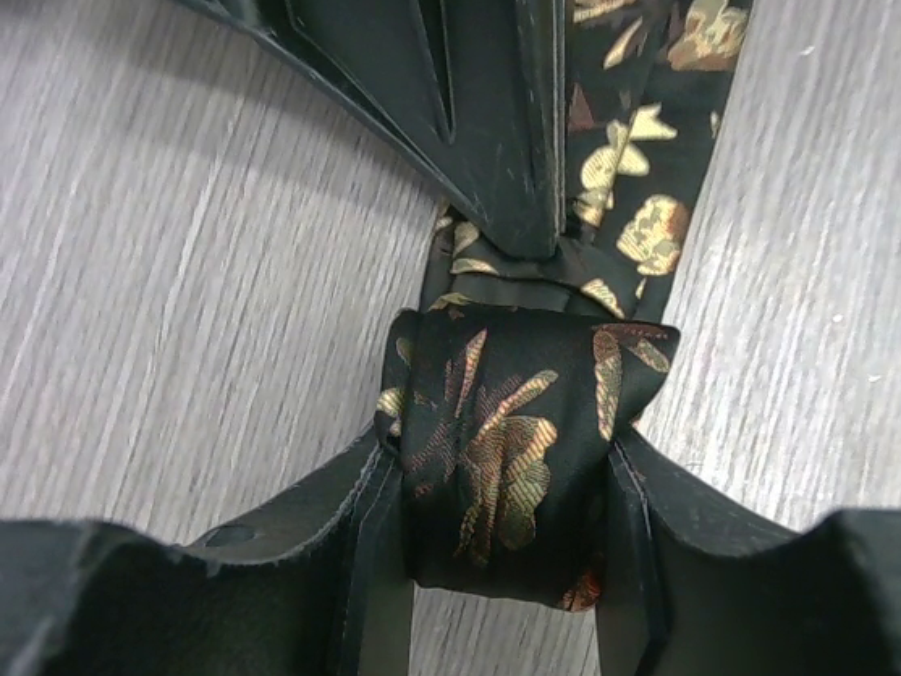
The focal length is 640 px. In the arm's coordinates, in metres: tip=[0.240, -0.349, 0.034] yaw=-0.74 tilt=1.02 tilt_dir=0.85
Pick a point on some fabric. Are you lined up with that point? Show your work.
Fabric: at (505, 405)
Where the gripper would land if lowered vertically: (504, 417)
Gap right in the image ~ 0.001 m
Gap up in the image ~ 0.001 m
Image right, in the arm's axes = (cos(yaw), sin(yaw)) = (cos(-0.74), sin(-0.74)) = (0.738, -0.674)
Image up, in the arm's axes = (-sin(yaw), cos(yaw)) = (0.674, 0.738)
Move = gap right * image right + gap up * image up = 0.001 * (0.738, -0.674) + 0.001 * (0.674, 0.738) = (0.001, 0.000) m
Goal = tip + move = (0.240, -0.349) + (0.001, 0.000) = (0.241, -0.349) m
Distance to move = sqrt(0.001**2 + 0.000**2) = 0.001 m
Lined up (within 0.02 m)? 0.001 < 0.02, so yes
